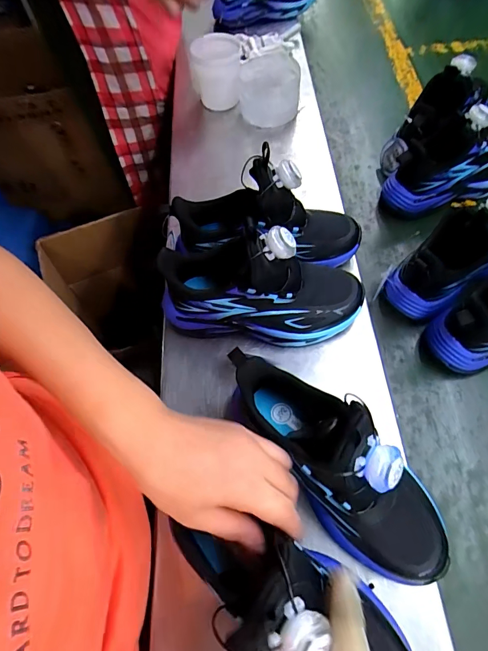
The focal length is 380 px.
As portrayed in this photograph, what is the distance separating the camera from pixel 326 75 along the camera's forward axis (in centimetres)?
69.7

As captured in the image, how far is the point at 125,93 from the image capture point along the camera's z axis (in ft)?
2.204

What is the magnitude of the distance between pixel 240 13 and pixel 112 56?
306 mm

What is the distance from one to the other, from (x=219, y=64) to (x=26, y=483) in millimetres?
619

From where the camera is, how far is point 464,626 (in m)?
0.316

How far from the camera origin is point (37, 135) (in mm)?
1077

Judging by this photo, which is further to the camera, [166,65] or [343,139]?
[166,65]

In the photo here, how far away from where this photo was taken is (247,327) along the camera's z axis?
1.324 feet

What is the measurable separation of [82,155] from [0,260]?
3.402 feet

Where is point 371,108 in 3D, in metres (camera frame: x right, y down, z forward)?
(0.214, -0.365, 0.635)

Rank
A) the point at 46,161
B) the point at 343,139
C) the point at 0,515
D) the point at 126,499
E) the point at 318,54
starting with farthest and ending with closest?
the point at 46,161, the point at 318,54, the point at 343,139, the point at 126,499, the point at 0,515

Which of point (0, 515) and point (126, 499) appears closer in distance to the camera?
point (0, 515)

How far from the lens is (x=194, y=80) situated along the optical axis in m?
0.613

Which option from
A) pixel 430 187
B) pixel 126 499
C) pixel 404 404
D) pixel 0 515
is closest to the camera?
pixel 0 515

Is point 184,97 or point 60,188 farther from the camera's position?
point 60,188

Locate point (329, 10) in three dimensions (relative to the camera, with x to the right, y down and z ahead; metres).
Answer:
(0.183, -0.678, 0.814)

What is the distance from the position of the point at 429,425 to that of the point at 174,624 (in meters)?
0.303

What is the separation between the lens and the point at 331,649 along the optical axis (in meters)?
0.201

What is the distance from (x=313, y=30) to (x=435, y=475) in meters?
0.827

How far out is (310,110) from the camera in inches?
24.98

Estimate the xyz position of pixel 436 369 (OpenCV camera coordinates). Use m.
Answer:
(0.216, 0.050, 0.423)

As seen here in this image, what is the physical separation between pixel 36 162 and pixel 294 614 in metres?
1.315

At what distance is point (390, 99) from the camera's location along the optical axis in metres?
0.636
